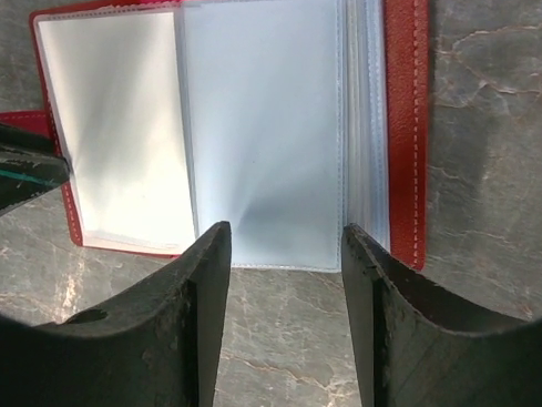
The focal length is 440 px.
(1) Give me the direct distance from the surface at column 191, row 87 to the surface at column 11, row 251. (in inches)
Solution: About 5.6 in.
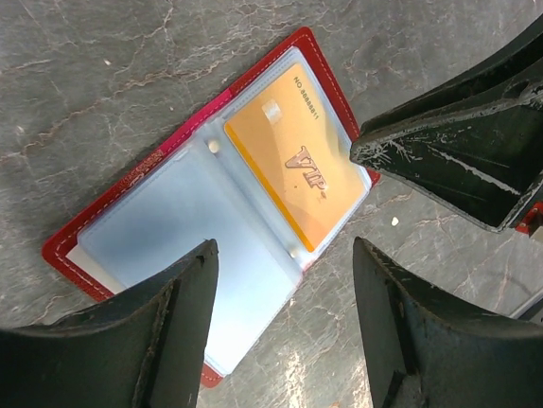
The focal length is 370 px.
(2) Give me the direct distance from the surface at column 183, row 150 to the surface at column 323, row 279. (in inches)
Solution: About 4.6 in.
